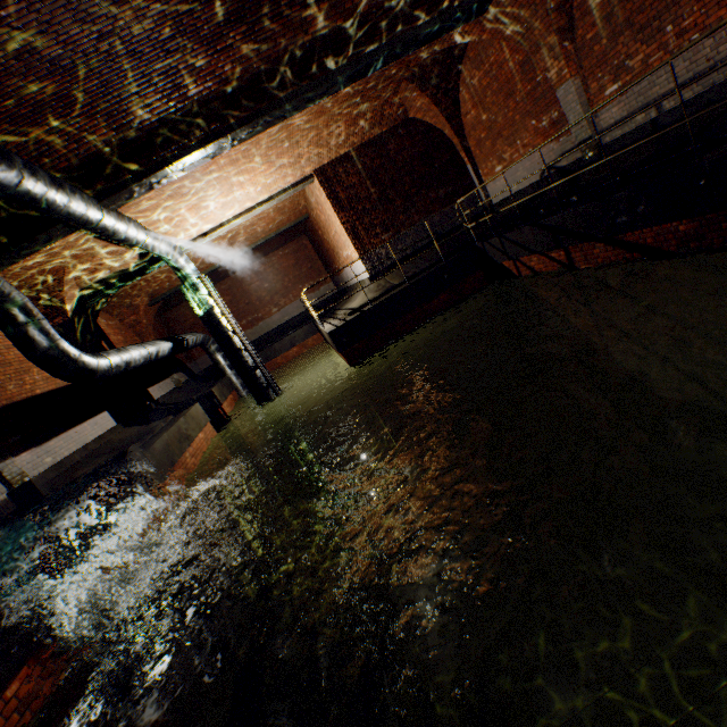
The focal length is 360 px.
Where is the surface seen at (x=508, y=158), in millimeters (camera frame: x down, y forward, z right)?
(-6121, 10852, 4324)

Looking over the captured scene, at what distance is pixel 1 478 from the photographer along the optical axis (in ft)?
22.7

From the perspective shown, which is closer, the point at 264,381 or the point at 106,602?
the point at 106,602

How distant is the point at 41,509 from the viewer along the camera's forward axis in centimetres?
675

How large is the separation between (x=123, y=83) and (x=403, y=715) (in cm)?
1014

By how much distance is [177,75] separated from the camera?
17.5 ft

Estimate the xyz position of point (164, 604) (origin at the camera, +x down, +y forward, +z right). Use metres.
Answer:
(4.09, 6.16, -3.38)

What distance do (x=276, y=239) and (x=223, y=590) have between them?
16.9 m

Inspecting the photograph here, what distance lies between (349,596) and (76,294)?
11.1 m

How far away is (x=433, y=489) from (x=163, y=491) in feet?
21.4

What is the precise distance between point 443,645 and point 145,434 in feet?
28.4

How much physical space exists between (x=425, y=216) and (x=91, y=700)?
13252mm

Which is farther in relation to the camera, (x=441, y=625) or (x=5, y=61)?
(x=441, y=625)

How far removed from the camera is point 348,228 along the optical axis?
475 inches

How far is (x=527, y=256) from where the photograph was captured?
8750mm

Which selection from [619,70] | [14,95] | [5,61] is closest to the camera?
[5,61]

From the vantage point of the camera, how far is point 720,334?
570 centimetres

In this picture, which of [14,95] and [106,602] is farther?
[106,602]

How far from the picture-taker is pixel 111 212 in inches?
274

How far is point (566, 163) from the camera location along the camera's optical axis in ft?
30.1

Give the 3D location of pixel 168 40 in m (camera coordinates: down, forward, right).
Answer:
(-4.24, 4.77, -2.56)

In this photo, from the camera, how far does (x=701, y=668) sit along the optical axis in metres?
4.45

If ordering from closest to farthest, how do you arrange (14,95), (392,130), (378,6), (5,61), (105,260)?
(5,61) < (14,95) < (378,6) < (105,260) < (392,130)
